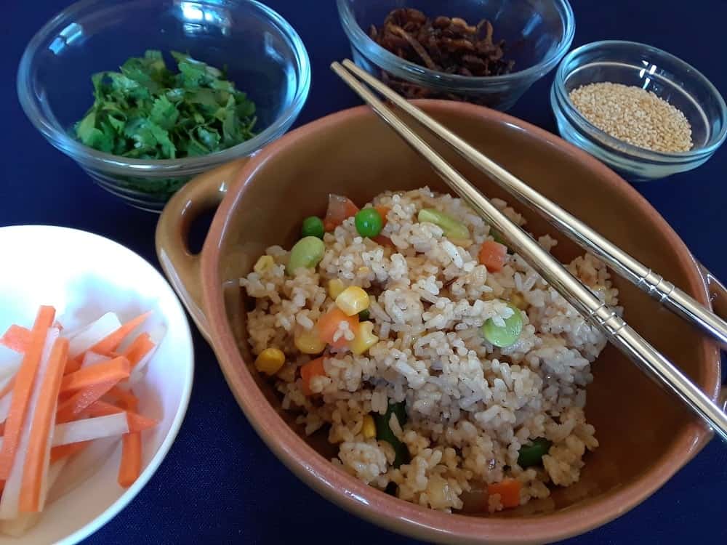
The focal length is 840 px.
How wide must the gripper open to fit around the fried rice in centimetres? 12.5 centimetres, roughly.
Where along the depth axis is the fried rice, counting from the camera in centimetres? The depth is 26.9 centimetres.
